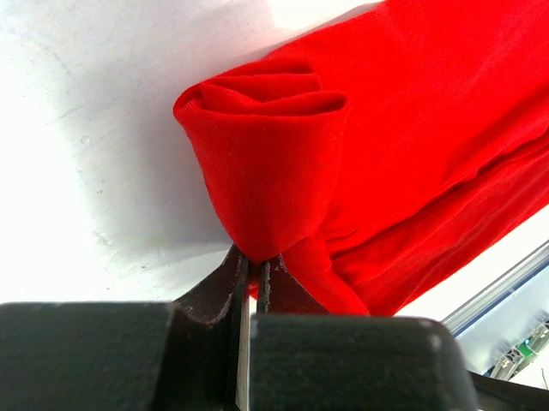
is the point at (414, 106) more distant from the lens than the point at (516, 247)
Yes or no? No.
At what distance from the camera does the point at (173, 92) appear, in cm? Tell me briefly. Close to 10.3 centimetres.
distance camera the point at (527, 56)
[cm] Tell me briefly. Depth: 16.3 centimetres.
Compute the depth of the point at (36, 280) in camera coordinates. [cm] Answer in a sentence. Its depth is about 11.8 centimetres.
